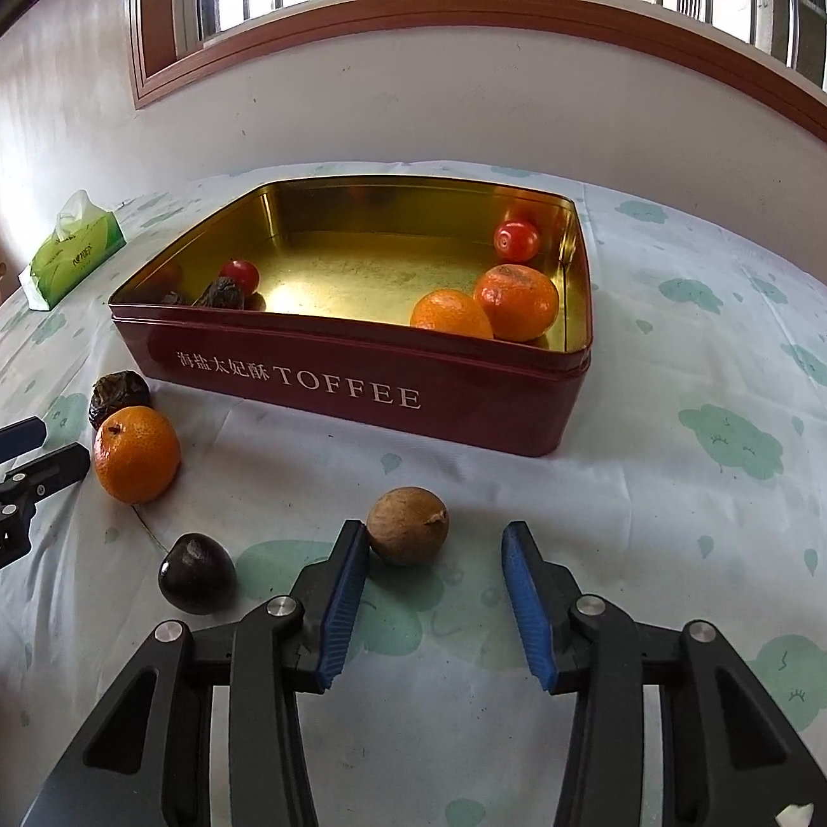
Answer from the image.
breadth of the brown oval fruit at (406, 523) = 2.5 centimeters
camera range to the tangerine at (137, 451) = 11.8 centimeters
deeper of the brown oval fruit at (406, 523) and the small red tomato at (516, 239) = The small red tomato
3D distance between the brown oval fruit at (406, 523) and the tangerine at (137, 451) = 10.6 centimeters
